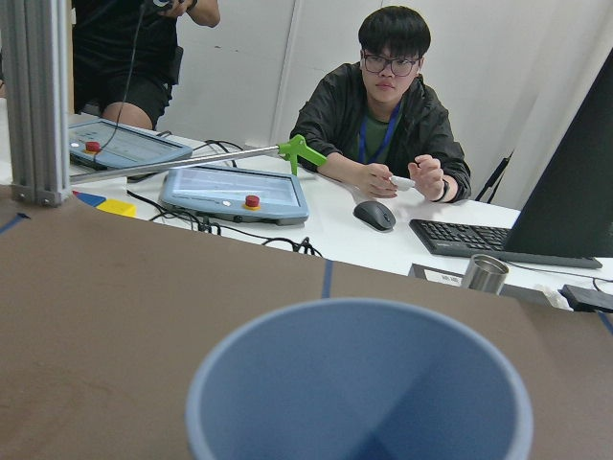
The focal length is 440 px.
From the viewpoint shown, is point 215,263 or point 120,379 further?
point 215,263

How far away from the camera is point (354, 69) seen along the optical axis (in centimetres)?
135.0

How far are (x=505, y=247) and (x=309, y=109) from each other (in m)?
0.81

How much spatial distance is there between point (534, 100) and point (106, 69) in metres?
2.08

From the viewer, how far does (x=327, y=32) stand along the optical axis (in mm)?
2257

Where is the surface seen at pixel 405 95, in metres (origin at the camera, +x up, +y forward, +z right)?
(0.401, 1.333, 0.295)

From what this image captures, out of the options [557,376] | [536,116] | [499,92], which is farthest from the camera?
[499,92]

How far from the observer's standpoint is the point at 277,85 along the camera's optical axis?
2.38 m

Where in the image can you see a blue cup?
[360, 382]

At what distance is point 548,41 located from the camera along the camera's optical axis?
2228 millimetres

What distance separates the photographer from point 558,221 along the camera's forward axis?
67.4 centimetres

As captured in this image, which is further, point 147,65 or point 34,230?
point 147,65

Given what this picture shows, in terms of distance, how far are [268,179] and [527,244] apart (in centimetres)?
57.4

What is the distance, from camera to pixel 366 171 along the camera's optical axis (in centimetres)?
113.6

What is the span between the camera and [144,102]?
4.620ft

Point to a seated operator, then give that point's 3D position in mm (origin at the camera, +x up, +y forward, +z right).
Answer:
(389, 115), at (343, 1344, 248)

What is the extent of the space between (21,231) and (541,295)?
29.89 inches

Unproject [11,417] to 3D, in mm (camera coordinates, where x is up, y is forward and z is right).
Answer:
(-140, 327, -220)

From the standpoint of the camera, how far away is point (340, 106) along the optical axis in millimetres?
1344
